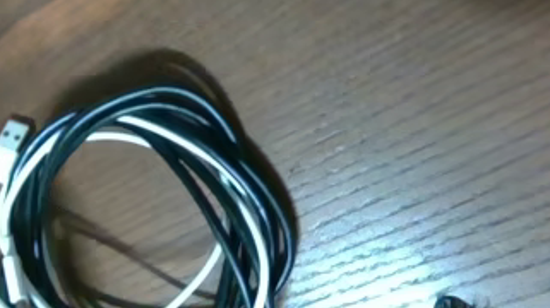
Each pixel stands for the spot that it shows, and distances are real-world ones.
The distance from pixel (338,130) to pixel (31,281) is 13.7 cm.
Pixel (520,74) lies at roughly 17.8 cm from the camera.
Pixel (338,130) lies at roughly 19.4 cm from the camera.
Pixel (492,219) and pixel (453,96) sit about 4.2 cm from each other.
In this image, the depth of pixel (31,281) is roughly 21.7 cm.
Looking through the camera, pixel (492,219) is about 18.9 cm away.
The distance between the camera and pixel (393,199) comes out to 19.5 cm.
